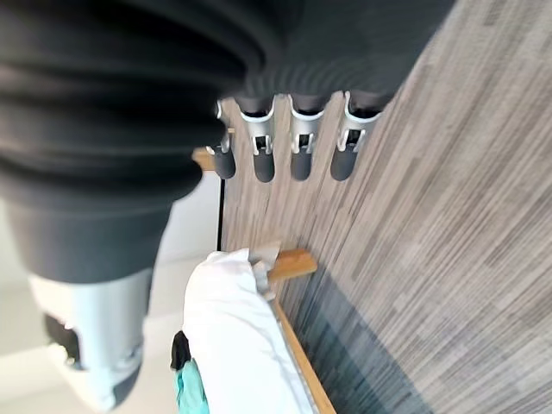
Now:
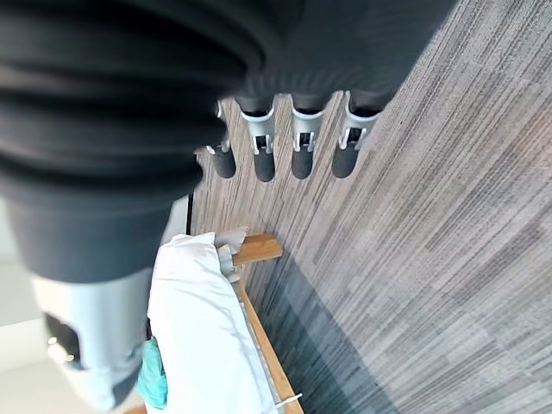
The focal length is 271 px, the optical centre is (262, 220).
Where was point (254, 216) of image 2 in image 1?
[285, 229]
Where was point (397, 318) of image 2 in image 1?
[453, 341]
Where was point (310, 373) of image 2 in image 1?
[354, 397]
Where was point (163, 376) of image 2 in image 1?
[205, 402]
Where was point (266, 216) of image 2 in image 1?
[299, 229]
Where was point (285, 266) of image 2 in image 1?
[321, 281]
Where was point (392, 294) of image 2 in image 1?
[446, 314]
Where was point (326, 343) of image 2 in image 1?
[370, 366]
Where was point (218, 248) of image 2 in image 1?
[253, 265]
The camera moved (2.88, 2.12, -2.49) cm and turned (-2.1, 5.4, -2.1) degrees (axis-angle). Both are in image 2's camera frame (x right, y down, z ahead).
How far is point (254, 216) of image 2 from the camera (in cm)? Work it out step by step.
Match in image 1: (285, 229)
Lens distortion: small
Corrected for the turn = (285, 229) rotated by (2.1, -5.4, 2.1) degrees = (259, 219)
Disparity in x = 259 - 254 = 5 px, too small to triangulate
Depth: about 138.6 cm
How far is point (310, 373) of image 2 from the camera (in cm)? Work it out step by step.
Match in image 1: (354, 397)
Lens distortion: small
Corrected for the turn = (354, 397) rotated by (2.1, -5.4, 2.1) degrees = (319, 382)
Disparity in x = 319 - 310 = 9 px, too small to triangulate
Depth: about 120.5 cm
